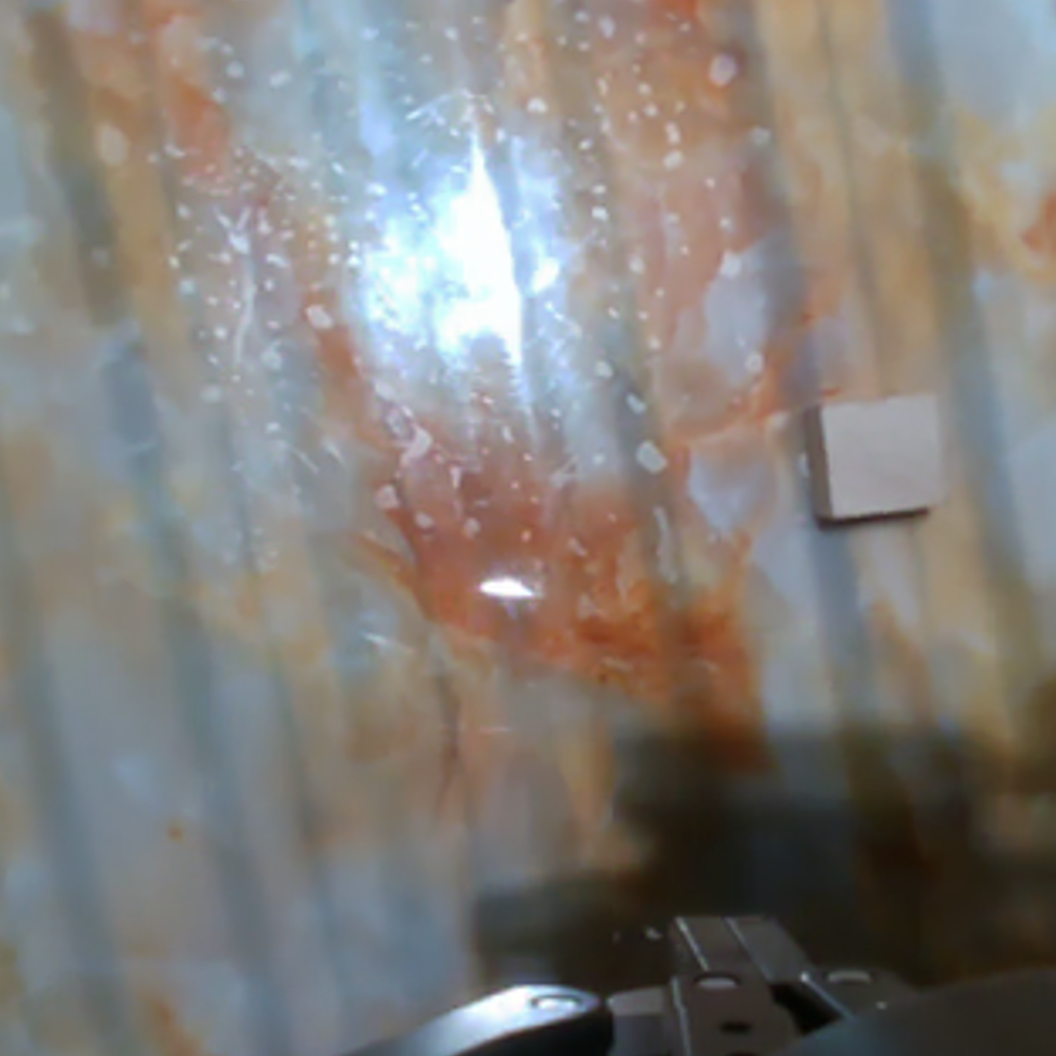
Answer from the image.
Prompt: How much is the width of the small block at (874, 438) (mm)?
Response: 33

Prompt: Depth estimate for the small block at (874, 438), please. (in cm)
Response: 39.2

